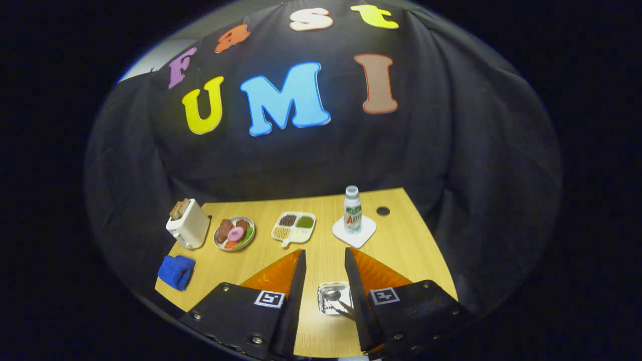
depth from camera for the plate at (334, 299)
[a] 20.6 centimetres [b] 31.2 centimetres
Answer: [b]
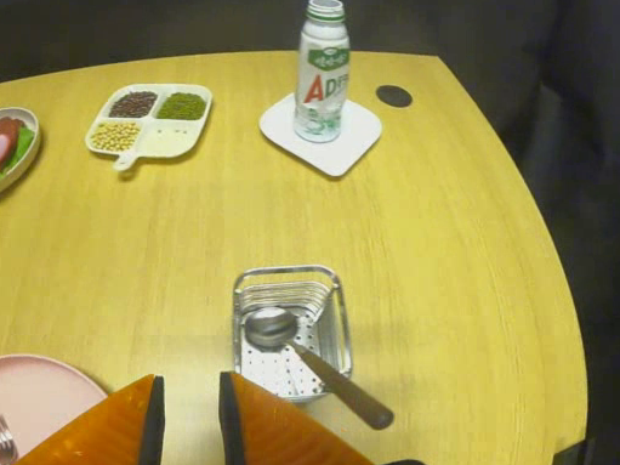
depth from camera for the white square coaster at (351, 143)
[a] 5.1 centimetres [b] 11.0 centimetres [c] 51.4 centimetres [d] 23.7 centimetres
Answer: [c]
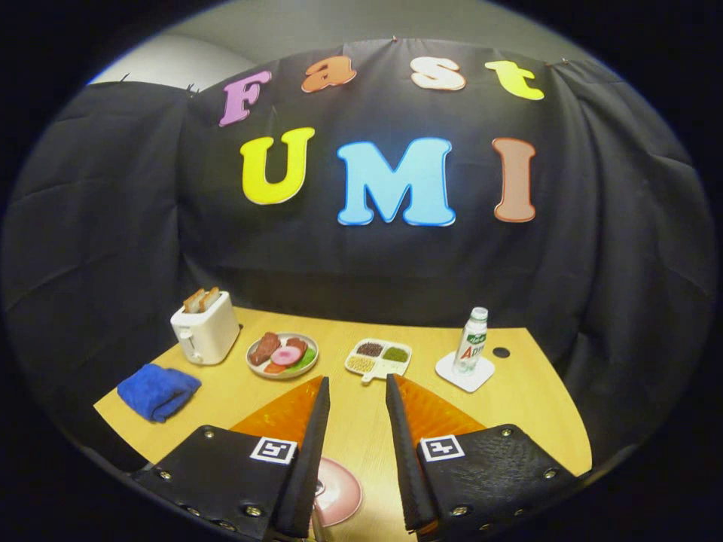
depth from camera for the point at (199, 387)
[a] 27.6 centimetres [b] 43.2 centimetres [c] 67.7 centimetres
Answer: [b]
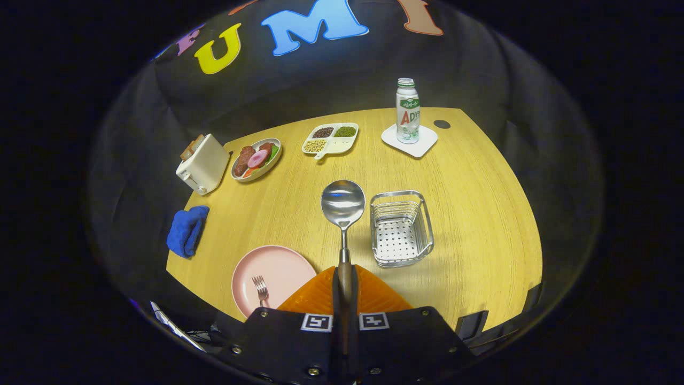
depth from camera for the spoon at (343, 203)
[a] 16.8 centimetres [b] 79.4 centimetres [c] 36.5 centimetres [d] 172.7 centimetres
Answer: [a]
